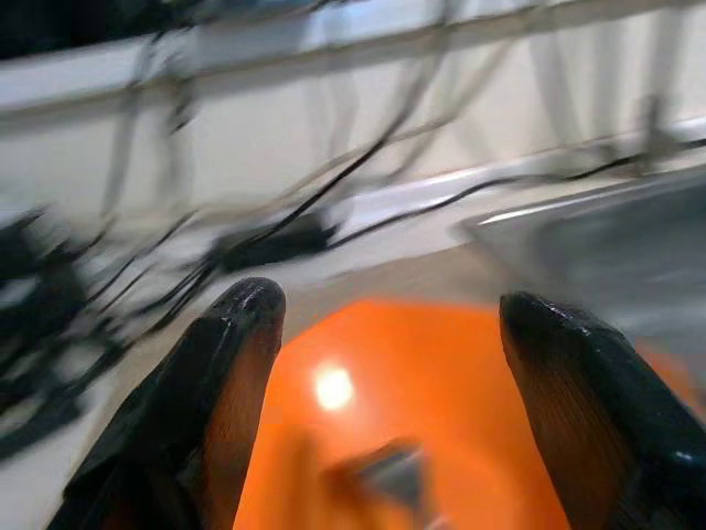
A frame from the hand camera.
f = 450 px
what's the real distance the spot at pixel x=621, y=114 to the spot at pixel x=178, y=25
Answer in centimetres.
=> Straight line: 53.2 cm.
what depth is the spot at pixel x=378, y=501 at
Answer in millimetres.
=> It's about 180 mm away.
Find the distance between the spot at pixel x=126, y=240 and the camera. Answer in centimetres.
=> 50.6 cm or so.
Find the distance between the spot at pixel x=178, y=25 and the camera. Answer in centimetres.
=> Approximately 42.3 cm.
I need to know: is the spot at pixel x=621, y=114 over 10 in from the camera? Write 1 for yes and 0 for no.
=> 1
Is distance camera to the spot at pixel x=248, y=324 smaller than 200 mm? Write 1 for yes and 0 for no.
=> 1
